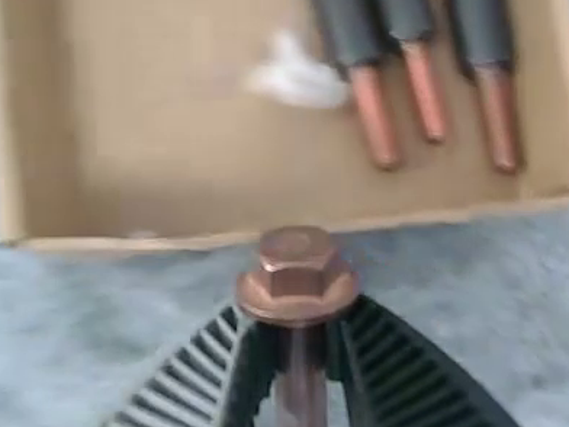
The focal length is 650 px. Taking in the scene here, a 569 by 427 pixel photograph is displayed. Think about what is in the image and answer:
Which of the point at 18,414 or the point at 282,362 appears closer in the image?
the point at 282,362

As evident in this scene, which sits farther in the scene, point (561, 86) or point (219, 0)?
point (219, 0)

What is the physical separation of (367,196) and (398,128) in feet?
0.083

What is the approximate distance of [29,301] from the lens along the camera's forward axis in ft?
0.649

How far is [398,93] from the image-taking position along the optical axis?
8.40 inches

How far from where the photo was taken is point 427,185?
20.5cm

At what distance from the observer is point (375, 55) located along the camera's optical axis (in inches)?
8.02

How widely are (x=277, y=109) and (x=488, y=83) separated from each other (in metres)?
0.068

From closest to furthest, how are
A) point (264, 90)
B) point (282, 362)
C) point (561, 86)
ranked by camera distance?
1. point (282, 362)
2. point (561, 86)
3. point (264, 90)

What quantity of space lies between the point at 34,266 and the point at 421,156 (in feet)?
0.399

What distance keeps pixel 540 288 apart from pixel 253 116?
0.350 feet

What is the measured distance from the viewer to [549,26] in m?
0.186

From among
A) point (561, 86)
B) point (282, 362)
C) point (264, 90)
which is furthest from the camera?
point (264, 90)

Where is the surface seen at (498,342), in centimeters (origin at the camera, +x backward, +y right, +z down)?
(-19.2, 6.5, 3.9)

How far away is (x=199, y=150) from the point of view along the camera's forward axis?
21.5cm

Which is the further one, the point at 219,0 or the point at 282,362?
the point at 219,0

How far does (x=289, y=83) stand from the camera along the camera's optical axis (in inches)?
8.57

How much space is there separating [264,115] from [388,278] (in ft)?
0.220

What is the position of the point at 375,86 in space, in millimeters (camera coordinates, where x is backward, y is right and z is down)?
(-207, 29, -40)

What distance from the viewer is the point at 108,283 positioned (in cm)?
19.8

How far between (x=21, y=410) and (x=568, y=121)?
0.571 feet

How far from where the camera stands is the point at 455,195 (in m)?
0.204

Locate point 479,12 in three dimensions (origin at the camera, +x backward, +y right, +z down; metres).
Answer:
(-0.203, 0.061, -0.063)
